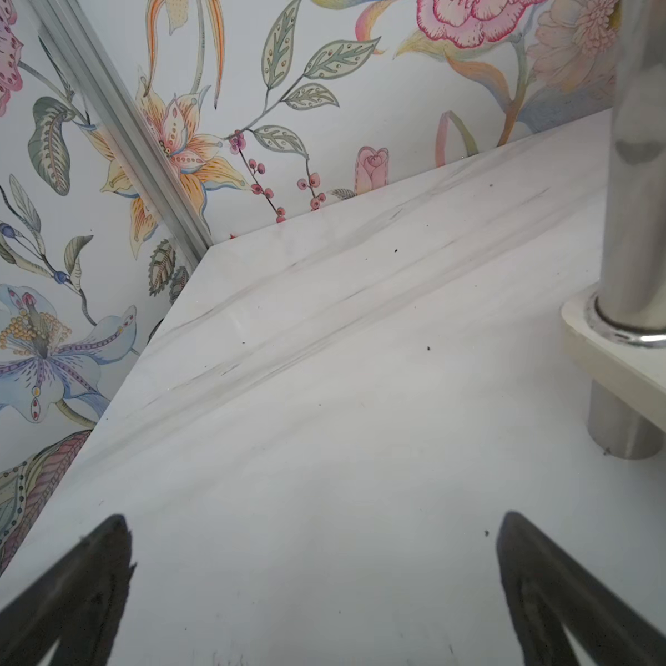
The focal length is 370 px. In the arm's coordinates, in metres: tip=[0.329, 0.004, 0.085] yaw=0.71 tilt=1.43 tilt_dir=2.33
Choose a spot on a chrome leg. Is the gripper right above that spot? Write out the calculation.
Chrome leg: pixel (629, 438)
Going straight down, the gripper lands at: (390, 646)
Error right in the image ≈ 0.110 m
Error up in the image ≈ 0.047 m
Image right, in the arm's axes = (cos(yaw), sin(yaw)) = (cos(0.71), sin(0.71)) = (0.758, 0.652)
Image up, in the arm's axes = (-sin(yaw), cos(yaw)) = (-0.652, 0.758)
Move = error right * image right + error up * image up = 0.110 * (0.758, 0.652) + 0.047 * (-0.652, 0.758) = (0.053, 0.107) m
Target = tip + move = (0.329, 0.004) + (0.053, 0.107) = (0.382, 0.111) m
Length of the move = sqrt(0.053^2 + 0.107^2) = 0.119 m
Lined up (within 0.02 m)? 0.119 >= 0.02, so no
